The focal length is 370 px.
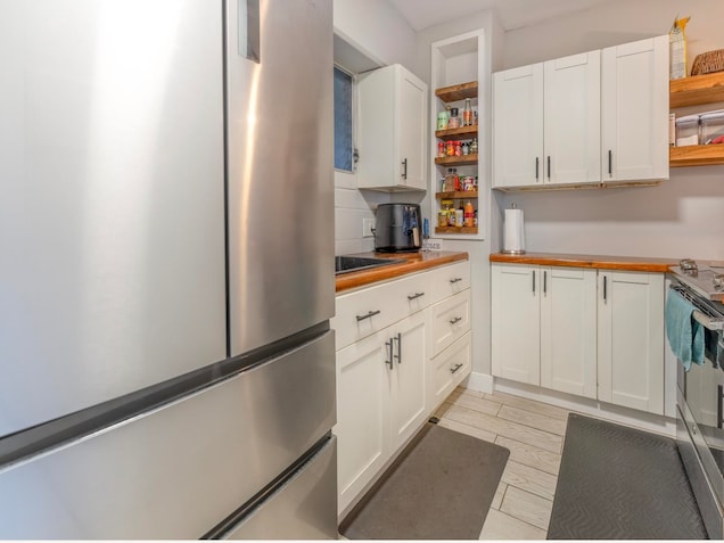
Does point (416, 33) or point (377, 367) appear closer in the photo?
point (377, 367)

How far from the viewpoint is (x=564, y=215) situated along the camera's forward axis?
2.55m

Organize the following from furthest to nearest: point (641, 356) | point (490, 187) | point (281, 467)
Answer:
point (490, 187) > point (641, 356) > point (281, 467)

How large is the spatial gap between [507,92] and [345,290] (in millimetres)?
1902

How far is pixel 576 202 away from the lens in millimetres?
2500

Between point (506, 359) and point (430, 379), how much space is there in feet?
2.52

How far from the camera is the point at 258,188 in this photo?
0.77 meters

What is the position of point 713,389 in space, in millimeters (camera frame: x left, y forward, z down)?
(-1246, 1327, 420)

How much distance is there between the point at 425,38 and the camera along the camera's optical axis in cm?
262

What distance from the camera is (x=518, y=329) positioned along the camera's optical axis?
93.5 inches

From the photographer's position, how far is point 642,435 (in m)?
1.99

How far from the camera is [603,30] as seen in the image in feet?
7.76

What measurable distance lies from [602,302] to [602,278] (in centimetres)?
13

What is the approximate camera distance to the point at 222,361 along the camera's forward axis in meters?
0.73

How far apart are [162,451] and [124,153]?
48 centimetres

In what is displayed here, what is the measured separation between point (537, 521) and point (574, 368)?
1.07 meters

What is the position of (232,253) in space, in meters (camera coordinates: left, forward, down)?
(0.25, 0.72, -0.04)

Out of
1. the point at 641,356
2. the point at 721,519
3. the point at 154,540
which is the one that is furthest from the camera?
the point at 641,356

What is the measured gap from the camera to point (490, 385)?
2.50 m

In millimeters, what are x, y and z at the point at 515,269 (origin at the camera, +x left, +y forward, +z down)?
(-961, 2345, -15)

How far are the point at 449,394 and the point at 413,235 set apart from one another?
38.4 inches

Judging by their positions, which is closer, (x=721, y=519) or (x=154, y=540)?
(x=154, y=540)

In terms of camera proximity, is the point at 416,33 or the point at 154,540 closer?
the point at 154,540
